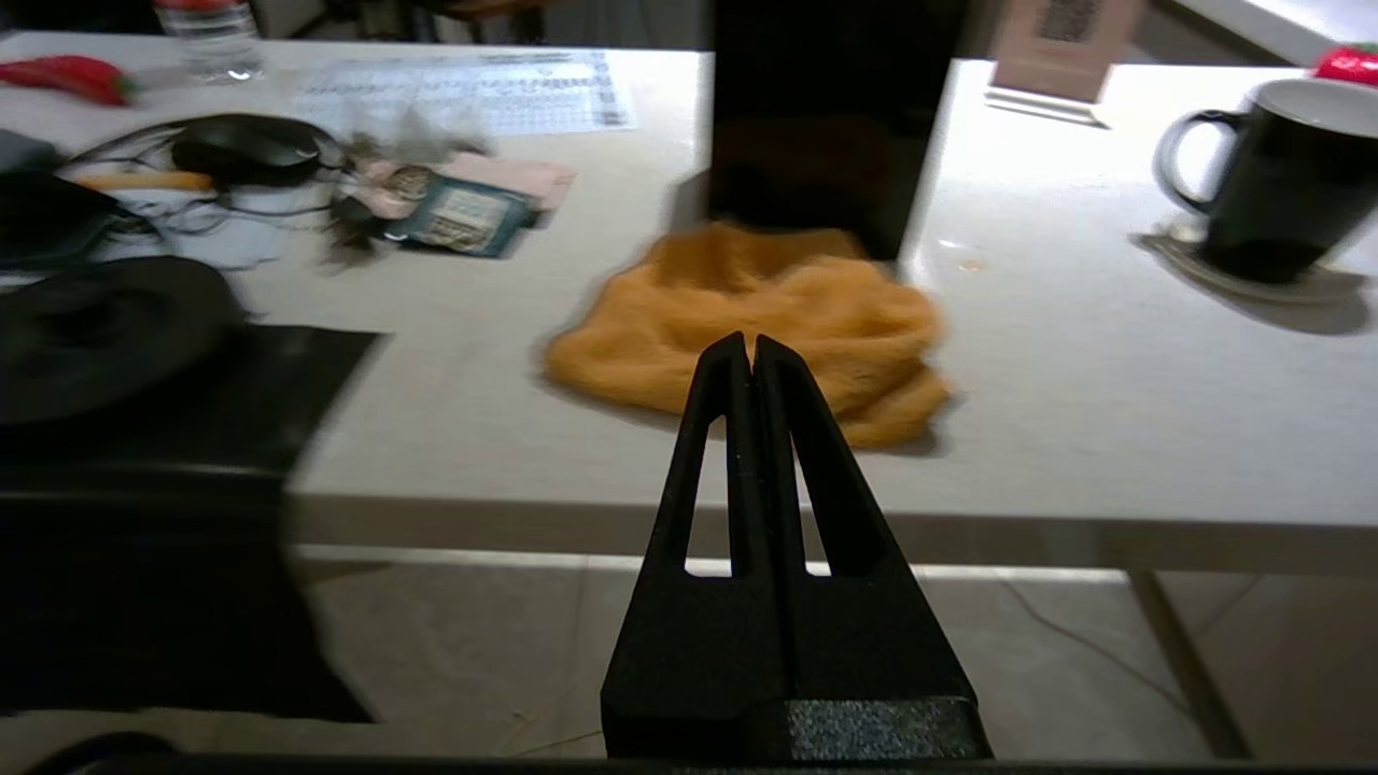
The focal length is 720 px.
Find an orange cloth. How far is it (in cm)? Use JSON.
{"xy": [725, 278], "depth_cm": 40.8}
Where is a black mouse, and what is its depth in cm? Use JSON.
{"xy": [237, 146], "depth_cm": 49.7}
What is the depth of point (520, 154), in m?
0.56
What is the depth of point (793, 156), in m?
0.41
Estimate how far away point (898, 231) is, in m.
0.44
